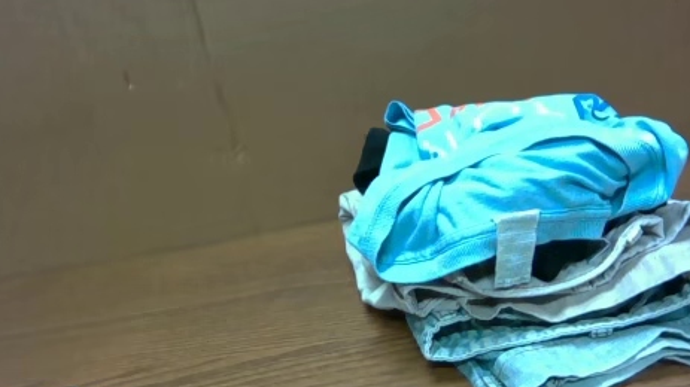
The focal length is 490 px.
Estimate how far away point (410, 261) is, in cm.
32.8
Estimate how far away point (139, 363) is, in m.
0.44
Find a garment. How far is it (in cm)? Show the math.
Position in the image: (508, 176)
Edge pixels: (364, 198), (673, 184)
Apparent span = sqrt((673 - 364)^2 + (198 - 184)^2) = 309 px
Actual span: about 20.2 cm
Distance = focal length * actual span / apparent span = 490 * 20.2 / 309 = 32.0 cm
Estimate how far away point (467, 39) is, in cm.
52.9
